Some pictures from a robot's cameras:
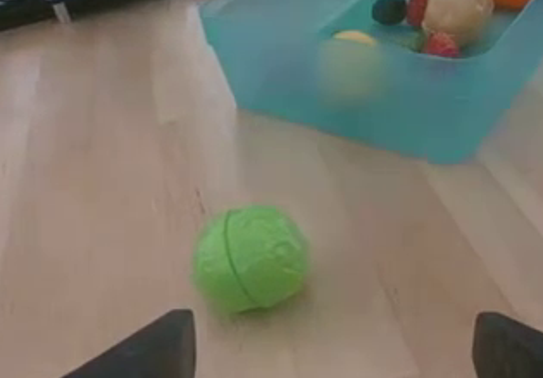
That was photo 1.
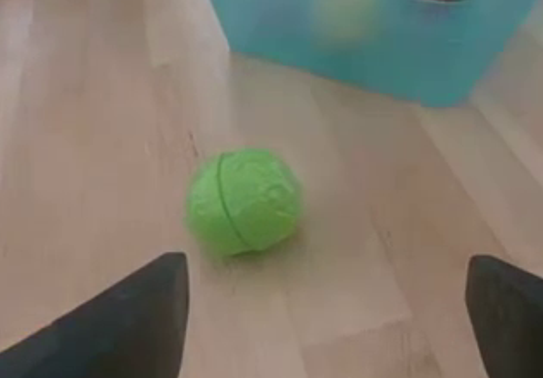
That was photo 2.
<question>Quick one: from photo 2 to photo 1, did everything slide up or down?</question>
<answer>down</answer>
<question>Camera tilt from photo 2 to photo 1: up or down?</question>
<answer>up</answer>
